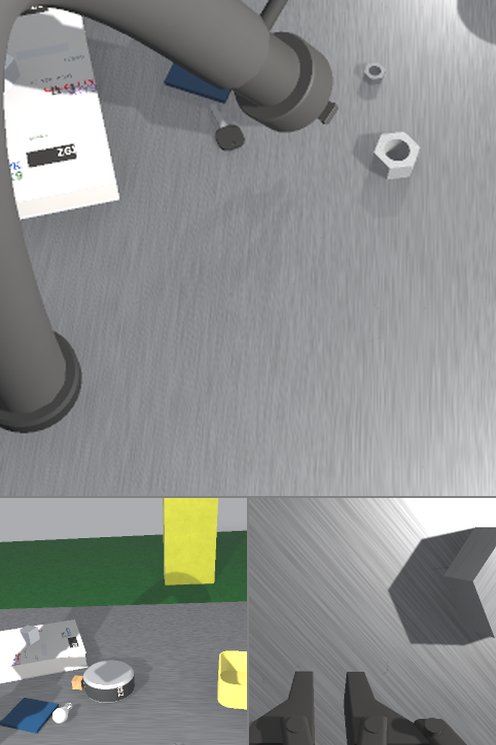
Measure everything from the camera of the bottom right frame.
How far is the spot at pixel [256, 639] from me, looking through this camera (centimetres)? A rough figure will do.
18 cm
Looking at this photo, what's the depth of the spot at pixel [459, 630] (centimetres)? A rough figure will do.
21 cm
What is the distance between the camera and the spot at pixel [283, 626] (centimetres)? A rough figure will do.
18 cm
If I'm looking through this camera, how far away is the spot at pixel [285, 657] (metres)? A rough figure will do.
0.18 m
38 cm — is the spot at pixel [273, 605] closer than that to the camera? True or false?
true
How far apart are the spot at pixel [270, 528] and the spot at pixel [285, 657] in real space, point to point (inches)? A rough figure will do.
2 in
